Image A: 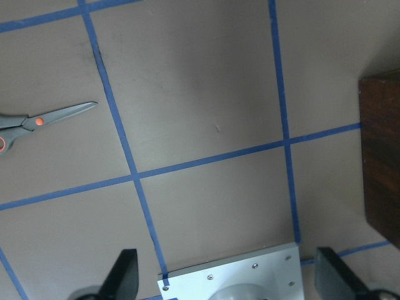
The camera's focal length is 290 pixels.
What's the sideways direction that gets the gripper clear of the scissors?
right
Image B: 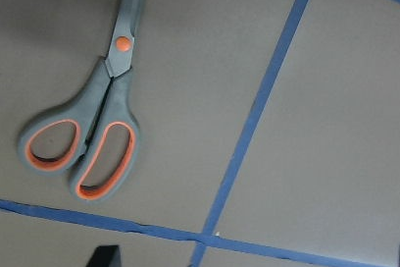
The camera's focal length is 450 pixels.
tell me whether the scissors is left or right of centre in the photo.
left
